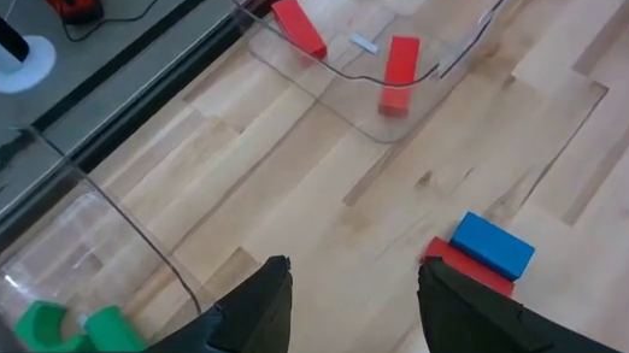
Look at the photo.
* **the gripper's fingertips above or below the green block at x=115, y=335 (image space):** above
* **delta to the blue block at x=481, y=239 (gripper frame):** 12.1 cm right, then 8.0 cm down, then 19.4 cm forward
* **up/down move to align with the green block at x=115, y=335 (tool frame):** 15.1 cm down
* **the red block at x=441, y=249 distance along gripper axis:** 20.2 cm
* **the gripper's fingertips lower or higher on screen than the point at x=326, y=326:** higher
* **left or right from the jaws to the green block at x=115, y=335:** left
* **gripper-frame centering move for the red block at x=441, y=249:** 9.2 cm right, then 9.4 cm down
